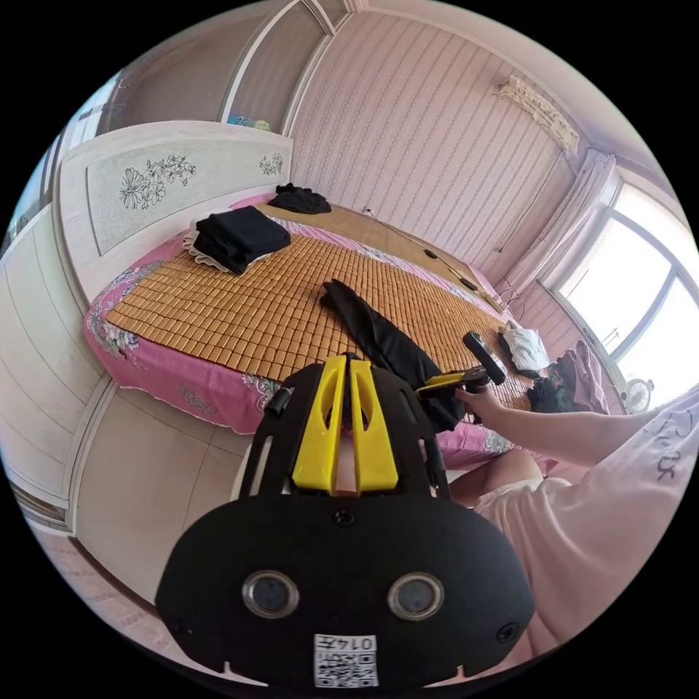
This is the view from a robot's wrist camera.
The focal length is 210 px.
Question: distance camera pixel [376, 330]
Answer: In camera coordinates, pixel [376, 330] has a depth of 25.0 inches.

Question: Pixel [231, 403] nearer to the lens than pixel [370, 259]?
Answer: Yes.

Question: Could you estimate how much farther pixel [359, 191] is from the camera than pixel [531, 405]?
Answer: Along the optical axis, pixel [359, 191] lies beyond pixel [531, 405] by 34.6 inches.

